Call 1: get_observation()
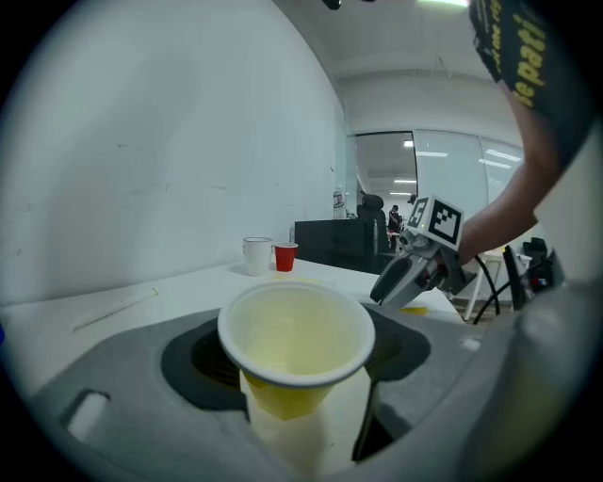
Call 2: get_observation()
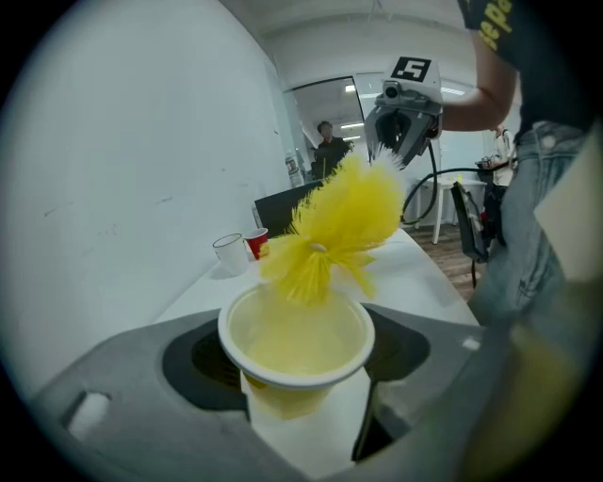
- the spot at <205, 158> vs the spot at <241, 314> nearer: spot at <241, 314>
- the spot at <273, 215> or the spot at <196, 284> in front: spot at <196, 284>
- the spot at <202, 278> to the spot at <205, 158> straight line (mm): 413
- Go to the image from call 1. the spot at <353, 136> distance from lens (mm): 1819
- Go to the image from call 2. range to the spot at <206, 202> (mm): 423
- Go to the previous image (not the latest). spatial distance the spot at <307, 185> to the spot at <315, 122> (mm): 528
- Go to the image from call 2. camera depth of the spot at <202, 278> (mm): 355
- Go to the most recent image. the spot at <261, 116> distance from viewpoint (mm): 804
